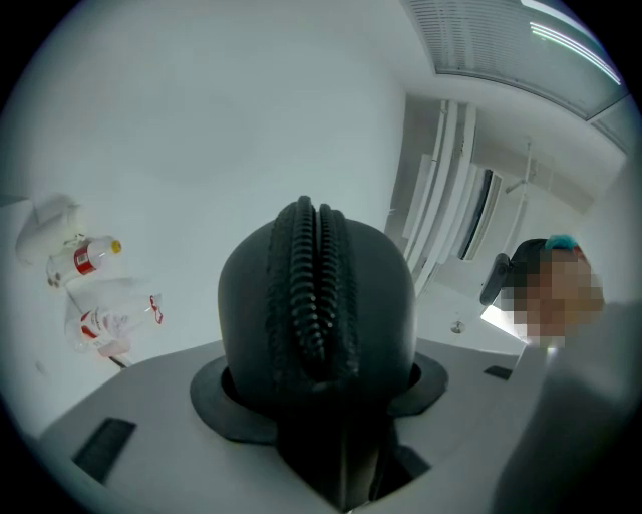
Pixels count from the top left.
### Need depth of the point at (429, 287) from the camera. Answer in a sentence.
In camera coordinates, the point at (429, 287) has a depth of 1.901 meters.

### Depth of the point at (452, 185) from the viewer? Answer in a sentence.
The camera is separated from the point at (452, 185) by 1.030 meters.

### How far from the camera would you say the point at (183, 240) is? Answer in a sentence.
Relative to the camera, the point at (183, 240) sits at a depth of 0.323 meters.

